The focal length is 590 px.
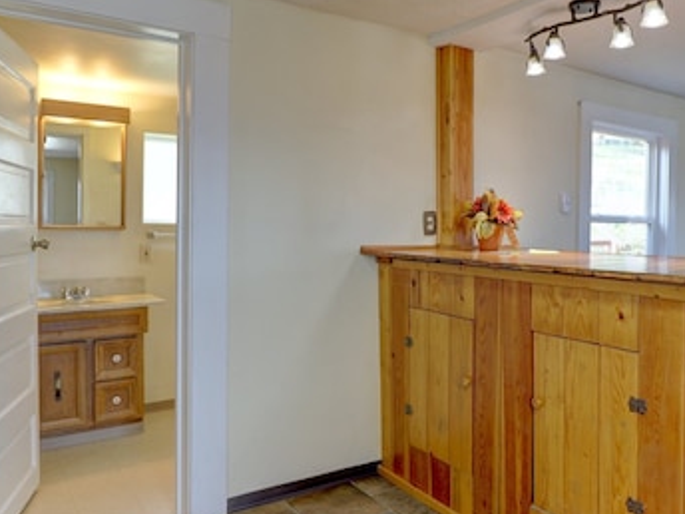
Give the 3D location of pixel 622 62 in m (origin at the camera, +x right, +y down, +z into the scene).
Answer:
(1.66, -1.16, 3.25)

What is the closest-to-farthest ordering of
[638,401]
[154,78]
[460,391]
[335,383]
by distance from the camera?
[638,401], [460,391], [335,383], [154,78]

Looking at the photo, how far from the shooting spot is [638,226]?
4085 mm

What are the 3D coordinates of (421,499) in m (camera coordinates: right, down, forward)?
(0.36, 1.07, 2.62)

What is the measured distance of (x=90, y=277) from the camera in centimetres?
394

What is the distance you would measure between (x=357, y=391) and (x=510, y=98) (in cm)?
183

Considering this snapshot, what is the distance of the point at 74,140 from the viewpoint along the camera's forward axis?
389 centimetres

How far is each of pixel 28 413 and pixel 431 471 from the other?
1.77 metres

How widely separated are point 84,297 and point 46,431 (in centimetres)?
76

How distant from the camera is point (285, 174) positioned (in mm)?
2630

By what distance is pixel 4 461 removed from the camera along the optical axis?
2516 millimetres

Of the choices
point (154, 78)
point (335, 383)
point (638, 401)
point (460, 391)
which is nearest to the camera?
point (638, 401)

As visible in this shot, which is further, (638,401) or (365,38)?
(365,38)

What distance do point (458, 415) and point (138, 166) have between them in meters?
2.74

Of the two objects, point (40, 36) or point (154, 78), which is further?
point (154, 78)

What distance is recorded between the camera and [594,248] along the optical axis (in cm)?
392

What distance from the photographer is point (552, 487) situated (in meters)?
1.96

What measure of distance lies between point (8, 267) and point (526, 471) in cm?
214

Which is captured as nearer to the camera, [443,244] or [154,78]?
[443,244]

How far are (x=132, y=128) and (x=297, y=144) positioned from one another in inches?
72.0

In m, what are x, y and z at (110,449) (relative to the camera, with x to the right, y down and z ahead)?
(-1.25, 1.05, 3.49)

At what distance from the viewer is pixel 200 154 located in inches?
95.6

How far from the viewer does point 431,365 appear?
2.55 m
